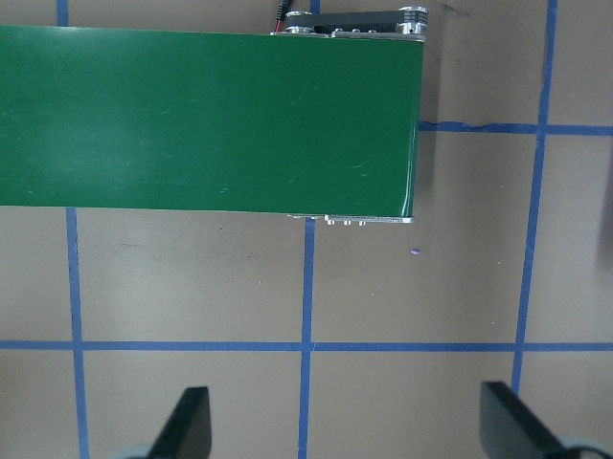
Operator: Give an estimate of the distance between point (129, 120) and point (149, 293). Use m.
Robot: 0.189
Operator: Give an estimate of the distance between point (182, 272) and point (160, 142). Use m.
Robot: 0.151
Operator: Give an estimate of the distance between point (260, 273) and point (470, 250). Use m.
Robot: 0.229
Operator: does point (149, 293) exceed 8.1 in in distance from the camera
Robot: Yep
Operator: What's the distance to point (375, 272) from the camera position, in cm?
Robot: 47.9
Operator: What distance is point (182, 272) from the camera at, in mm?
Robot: 470
